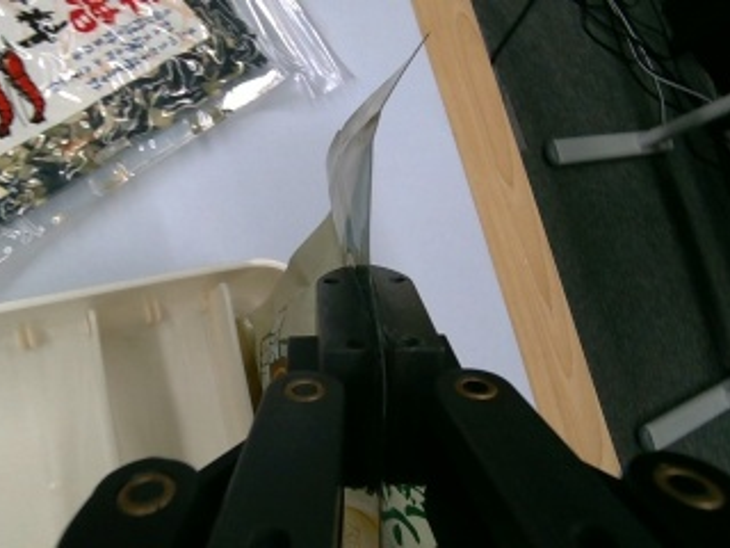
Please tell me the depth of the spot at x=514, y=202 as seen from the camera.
I'd say 37.4 cm.
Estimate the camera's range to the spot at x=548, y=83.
That's 144.3 cm.
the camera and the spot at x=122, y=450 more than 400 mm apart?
no
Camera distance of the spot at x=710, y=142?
About 176.3 cm.
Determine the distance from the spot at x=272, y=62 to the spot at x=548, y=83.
137.2 cm
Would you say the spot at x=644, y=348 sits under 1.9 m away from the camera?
yes
